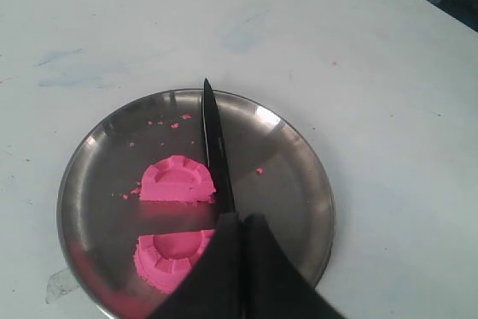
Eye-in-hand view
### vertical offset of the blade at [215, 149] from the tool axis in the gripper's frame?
The gripper should go 10.4 centimetres down.

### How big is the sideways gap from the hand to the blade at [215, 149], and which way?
My estimate is 2.6 centimetres left.

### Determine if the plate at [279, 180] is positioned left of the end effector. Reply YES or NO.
NO

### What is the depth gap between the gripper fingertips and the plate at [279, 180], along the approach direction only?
Close to 29.8 centimetres.

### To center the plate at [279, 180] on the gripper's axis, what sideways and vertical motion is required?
Go 4.2 centimetres right and 13.3 centimetres down.

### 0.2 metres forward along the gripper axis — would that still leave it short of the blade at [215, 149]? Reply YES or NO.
YES

